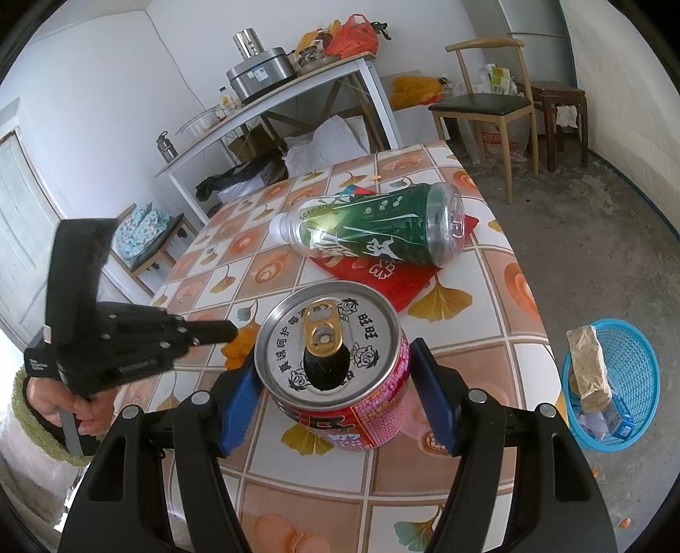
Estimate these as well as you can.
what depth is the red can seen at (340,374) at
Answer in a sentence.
Looking through the camera, the red can seen at (340,374) is about 8.9 cm away.
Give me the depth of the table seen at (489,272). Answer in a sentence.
The distance between the lens and the table seen at (489,272) is 19.3 cm.
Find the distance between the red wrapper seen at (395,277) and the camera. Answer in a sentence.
Measured from the camera, the red wrapper seen at (395,277) is 23.0 cm away.
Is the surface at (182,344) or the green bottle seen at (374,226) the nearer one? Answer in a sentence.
Between the surface at (182,344) and the green bottle seen at (374,226), the one that comes first in depth is the surface at (182,344).
